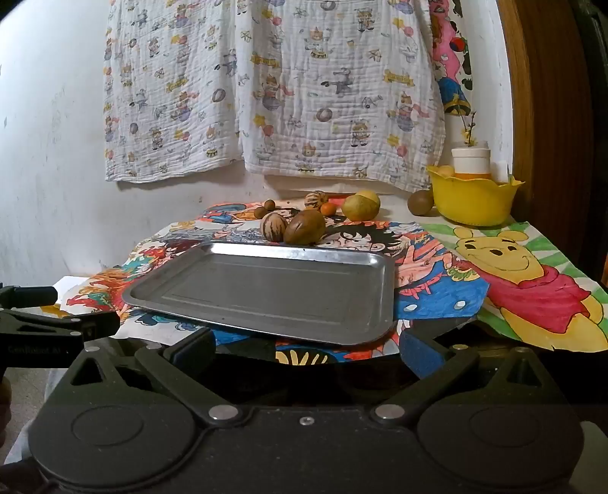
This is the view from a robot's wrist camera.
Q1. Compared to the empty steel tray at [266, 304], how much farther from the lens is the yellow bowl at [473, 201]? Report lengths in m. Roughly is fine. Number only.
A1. 0.15

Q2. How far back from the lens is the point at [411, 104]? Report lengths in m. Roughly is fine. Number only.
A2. 0.53

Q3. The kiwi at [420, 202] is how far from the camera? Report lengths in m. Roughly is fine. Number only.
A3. 0.57

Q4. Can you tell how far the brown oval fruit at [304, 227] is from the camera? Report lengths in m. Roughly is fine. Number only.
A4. 0.44

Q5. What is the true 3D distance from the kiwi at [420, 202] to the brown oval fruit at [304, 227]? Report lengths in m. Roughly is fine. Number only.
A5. 0.29

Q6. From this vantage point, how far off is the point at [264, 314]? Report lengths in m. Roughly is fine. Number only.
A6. 0.29

